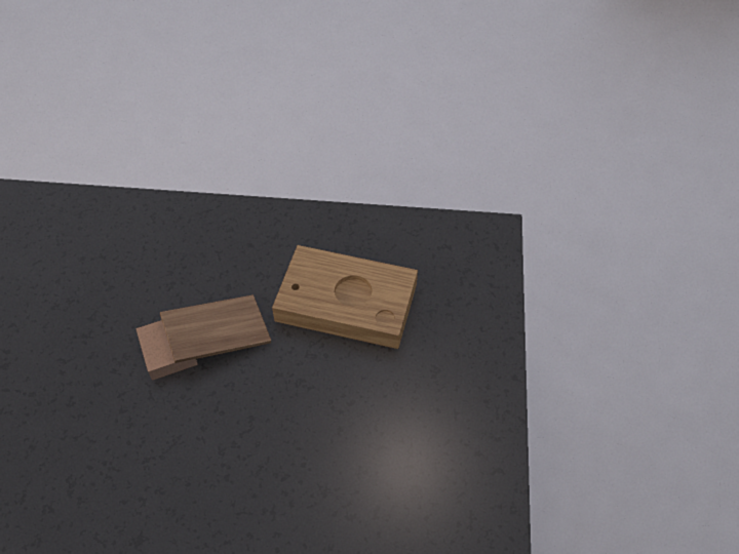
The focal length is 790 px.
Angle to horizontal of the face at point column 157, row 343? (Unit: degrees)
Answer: 0
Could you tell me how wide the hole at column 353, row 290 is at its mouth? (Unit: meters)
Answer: 0.05
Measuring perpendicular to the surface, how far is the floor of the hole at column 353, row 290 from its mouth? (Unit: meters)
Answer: 0.01
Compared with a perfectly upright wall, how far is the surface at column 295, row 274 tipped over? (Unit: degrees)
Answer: 90
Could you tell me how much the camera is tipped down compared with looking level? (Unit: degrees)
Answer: 54
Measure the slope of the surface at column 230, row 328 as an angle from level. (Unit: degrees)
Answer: 13
